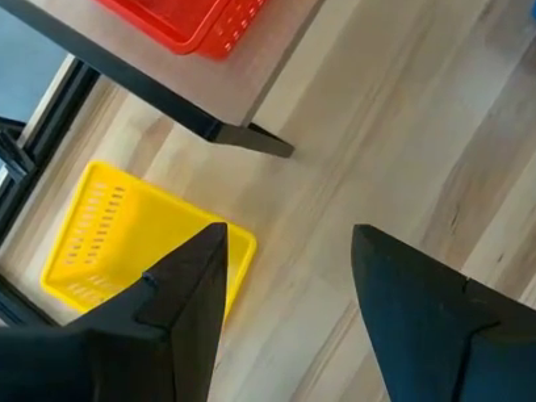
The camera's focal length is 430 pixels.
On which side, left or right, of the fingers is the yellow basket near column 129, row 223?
left
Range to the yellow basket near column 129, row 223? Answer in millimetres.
392 millimeters
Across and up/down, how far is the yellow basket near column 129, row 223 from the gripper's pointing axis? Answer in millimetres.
left 131 millimeters, down 125 millimeters
